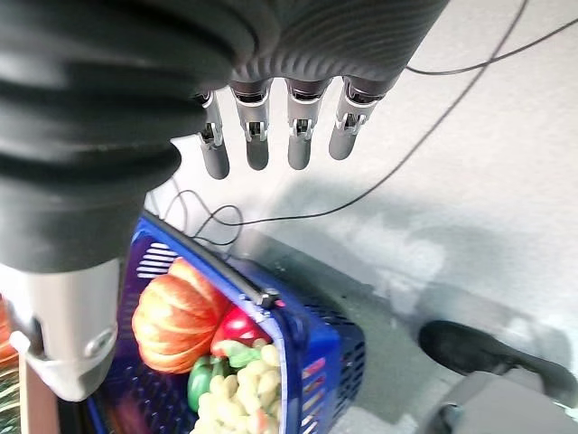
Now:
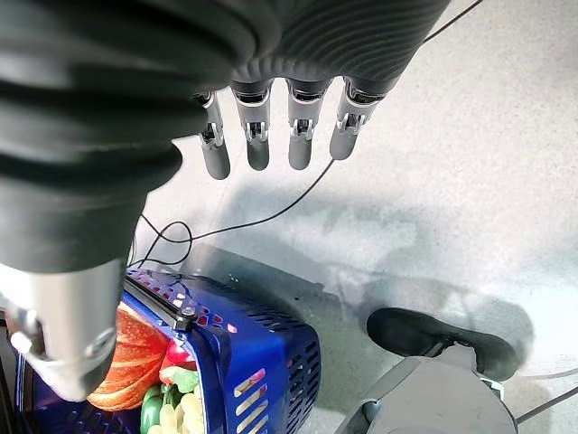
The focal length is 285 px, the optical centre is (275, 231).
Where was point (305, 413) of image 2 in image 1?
[345, 409]
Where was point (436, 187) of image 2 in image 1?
[517, 203]
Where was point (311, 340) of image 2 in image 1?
[359, 339]
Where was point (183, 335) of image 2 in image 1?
[267, 312]
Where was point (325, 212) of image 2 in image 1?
[385, 214]
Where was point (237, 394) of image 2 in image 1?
[304, 376]
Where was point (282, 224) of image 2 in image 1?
[337, 221]
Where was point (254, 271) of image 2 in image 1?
[302, 263]
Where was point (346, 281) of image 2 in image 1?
[399, 287]
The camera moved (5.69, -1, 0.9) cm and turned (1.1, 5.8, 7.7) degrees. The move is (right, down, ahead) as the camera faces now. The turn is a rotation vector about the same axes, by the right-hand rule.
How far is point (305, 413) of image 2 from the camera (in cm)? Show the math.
In image 1: (345, 409)
Lens distortion: small
Without the rotation = (345, 409) rotated by (-1.1, -5.8, -7.7) degrees = (339, 403)
Disparity in x = 339 - 305 = 34 px
Pixels from centre = 339 - 275 = 64 px
Depth = (focal length × move right - pixels from centre × move ahead) / disparity = (285 × 5.69 - 64 × 0.9) / 34 = (1621.65 - 57.6) / 34 = 1564.05 / 34 = 46.0 cm
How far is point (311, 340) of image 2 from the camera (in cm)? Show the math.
In image 1: (359, 339)
Lens distortion: small
Without the rotation = (359, 339) rotated by (-1.1, -5.8, -7.7) degrees = (343, 332)
Disparity in x = 343 - 311 = 32 px
Pixels from centre = 343 - 275 = 68 px
Depth = (focal length × move right - pixels from centre × move ahead) / disparity = (285 × 5.69 - 68 × 0.9) / 32 = (1621.65 - 61.2) / 32 = 1560.45 / 32 = 48.8 cm
